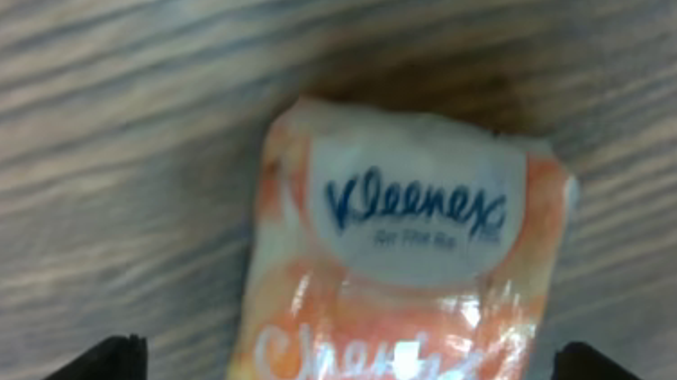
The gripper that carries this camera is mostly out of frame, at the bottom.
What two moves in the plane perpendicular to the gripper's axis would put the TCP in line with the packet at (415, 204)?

Right by 1.0 centimetres, up by 2.5 centimetres.

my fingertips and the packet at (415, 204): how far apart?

About 2.9 centimetres.

